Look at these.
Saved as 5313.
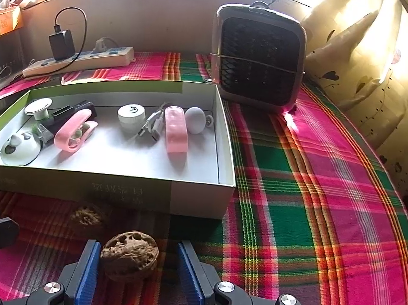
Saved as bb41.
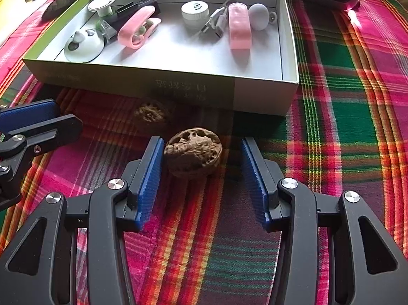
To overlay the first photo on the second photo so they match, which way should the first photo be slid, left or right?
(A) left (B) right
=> B
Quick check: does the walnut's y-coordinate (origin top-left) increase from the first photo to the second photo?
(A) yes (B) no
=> B
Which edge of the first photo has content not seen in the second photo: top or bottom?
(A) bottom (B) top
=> B
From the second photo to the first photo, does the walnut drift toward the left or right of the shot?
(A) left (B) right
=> A
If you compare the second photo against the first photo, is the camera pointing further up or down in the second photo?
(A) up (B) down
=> B
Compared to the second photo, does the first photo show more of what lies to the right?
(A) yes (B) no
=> A
